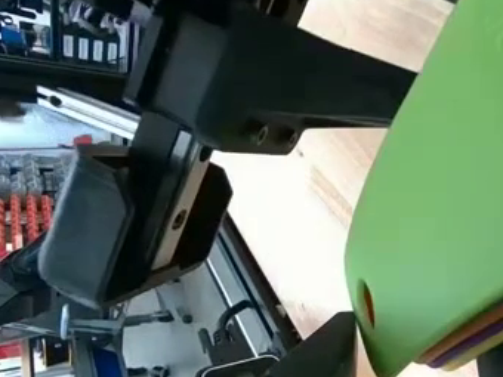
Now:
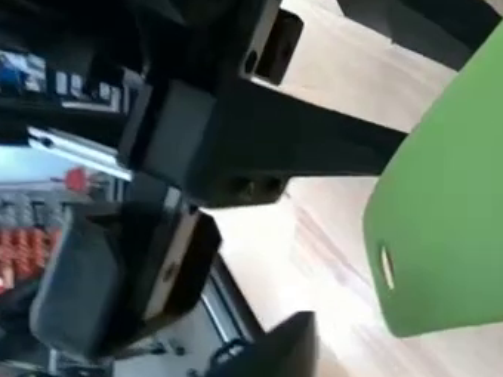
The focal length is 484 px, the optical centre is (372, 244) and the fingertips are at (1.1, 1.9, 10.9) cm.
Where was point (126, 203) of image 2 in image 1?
[134, 148]
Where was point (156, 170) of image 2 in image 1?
[165, 110]
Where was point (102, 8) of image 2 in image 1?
out of view
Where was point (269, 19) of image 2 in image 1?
out of view
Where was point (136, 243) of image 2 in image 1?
[145, 188]
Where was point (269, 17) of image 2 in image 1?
out of view
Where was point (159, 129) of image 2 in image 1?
[169, 66]
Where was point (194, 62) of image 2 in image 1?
out of view
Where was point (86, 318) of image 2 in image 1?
[94, 262]
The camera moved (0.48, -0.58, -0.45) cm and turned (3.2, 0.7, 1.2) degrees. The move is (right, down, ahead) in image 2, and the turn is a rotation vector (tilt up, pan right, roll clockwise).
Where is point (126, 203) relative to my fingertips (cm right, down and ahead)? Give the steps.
In image 1: (134, 148)
Lens distortion: small
With the camera's turn undone = (134, 148) rotated by (-3.2, -0.7, -1.2) degrees = (127, 180)
Parallax in y = 180 − 203 = -23 px
Pixels from centre = 180 − 244 = -64 px
Depth = (focal length × move down − pixels from centre × move ahead) / parallax = (484 × (-0.58) − (-64) × (-0.45)) / (-23) = (-280.72 − 28.8) / (-23) = -309.52 / (-23) = 13.5 cm
Right of the camera = (x − centre x) × depth / focal length = (126 − 372) × 13.5 / 484 = -6.9 cm
Down from the camera = (y − centre y) × depth / focal length = (203 − 244) × 13.5 / 484 = -1.1 cm
Offset = (right, down, depth) − fingertips = (-6.9, -1.1, 13.5) − (1.1, 1.9, 10.9) = (-8.0, -3.0, 2.6) cm
Would the fingertips close on that exact spot? no
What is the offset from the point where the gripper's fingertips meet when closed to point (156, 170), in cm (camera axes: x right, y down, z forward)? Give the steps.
In image 1: (165, 110)
Lens distortion: small
With the camera's turn undone = (165, 110) rotated by (-3.2, -0.7, -1.2) degrees = (158, 142)
Parallax in y = 142 − 170 = -28 px
Pixels from centre = 142 − 244 = -102 px
Depth = (focal length × move down − pixels from centre × move ahead) / parallax = (484 × (-0.58) − (-102) × (-0.45)) / (-28) = (-280.72 − 45.9) / (-28) = -326.62 / (-28) = 11.7 cm
Right of the camera = (x − centre x) × depth / focal length = (156 − 372) × 11.7 / 484 = -5.2 cm
Down from the camera = (y − centre y) × depth / focal length = (170 − 244) × 11.7 / 484 = -1.8 cm
Offset = (right, down, depth) − fingertips = (-5.2, -1.8, 11.7) − (1.1, 1.9, 10.9) = (-6.3, -3.7, 0.8) cm
Would the fingertips close on that exact spot? no
